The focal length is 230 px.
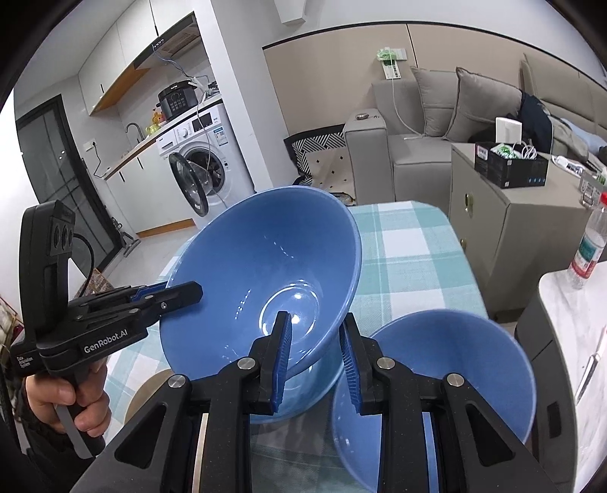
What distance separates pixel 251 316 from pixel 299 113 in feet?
5.67

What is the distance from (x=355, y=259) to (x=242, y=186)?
1428mm

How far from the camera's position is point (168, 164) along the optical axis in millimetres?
1342

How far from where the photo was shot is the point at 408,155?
942 millimetres

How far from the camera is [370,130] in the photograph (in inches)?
32.23

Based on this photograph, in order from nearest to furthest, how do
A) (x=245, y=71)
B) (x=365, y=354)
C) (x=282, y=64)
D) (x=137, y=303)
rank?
(x=365, y=354), (x=137, y=303), (x=245, y=71), (x=282, y=64)

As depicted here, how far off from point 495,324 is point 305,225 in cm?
19.1

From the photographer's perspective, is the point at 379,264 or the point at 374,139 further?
the point at 374,139

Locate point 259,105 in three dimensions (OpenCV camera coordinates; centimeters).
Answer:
(-34.4, -97.6, 117.7)

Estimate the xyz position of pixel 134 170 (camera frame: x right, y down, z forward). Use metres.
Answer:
(-1.599, -0.824, 1.484)

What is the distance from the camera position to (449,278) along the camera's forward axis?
1.001 ft

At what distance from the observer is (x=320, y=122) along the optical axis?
1505mm

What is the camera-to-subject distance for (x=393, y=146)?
105.6cm

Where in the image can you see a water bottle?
[588,246]

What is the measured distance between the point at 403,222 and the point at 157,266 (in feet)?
5.94

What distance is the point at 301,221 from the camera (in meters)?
0.20

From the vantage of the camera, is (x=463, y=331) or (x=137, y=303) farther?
(x=463, y=331)

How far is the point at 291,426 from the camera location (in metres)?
0.21
